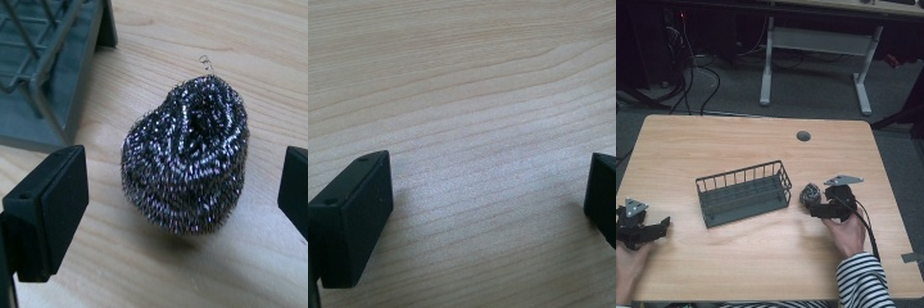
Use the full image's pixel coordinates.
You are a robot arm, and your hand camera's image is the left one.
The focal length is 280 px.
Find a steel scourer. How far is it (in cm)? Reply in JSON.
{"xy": [185, 157], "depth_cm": 10.6}
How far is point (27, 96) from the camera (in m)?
0.14
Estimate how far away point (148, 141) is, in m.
0.11
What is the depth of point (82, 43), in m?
0.16
